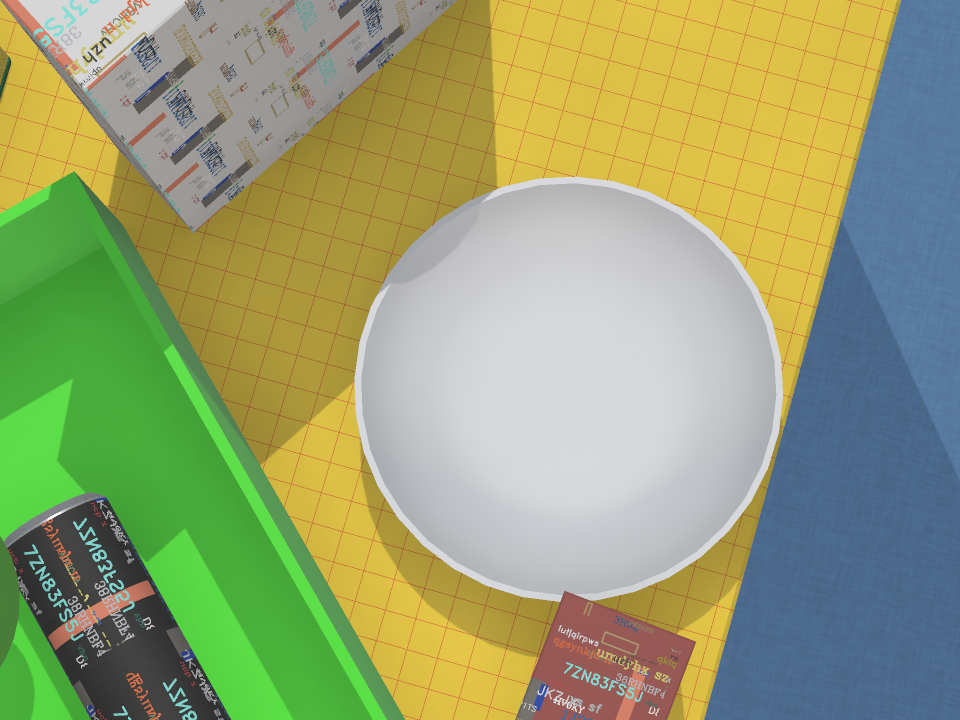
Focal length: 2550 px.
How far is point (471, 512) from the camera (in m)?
1.147
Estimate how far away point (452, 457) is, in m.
1.157
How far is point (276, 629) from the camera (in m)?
1.155
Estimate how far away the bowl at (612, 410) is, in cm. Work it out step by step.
True span: about 18.8 cm
Endpoints: (378, 294), (759, 484)
Span in the image = sqrt((759 - 378)^2 + (484 - 294)^2) = 426 px
Distance = focal length * true span / span in the image = 2550 * 18.8 / 426 = 112.5 cm
